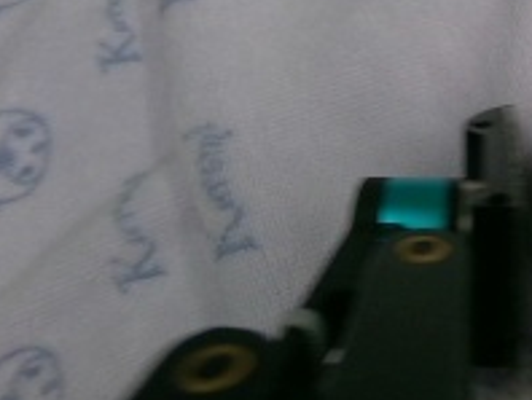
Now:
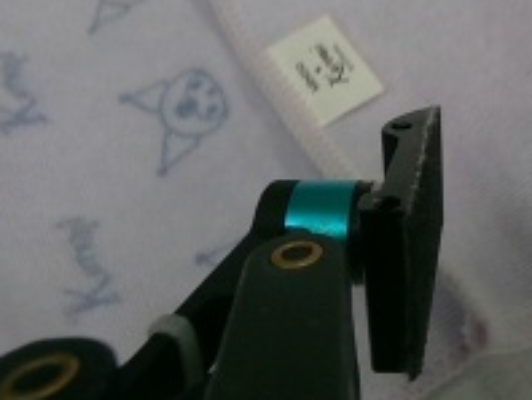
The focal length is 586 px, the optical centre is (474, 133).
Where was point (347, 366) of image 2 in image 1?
on the gripper
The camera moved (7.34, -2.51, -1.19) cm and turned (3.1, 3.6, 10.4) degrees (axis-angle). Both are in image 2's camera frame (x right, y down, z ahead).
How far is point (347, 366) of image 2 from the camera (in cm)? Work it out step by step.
Same point in image 1: it moves with the camera, so can't triangulate
Depth by eye ≈ 5.3 cm
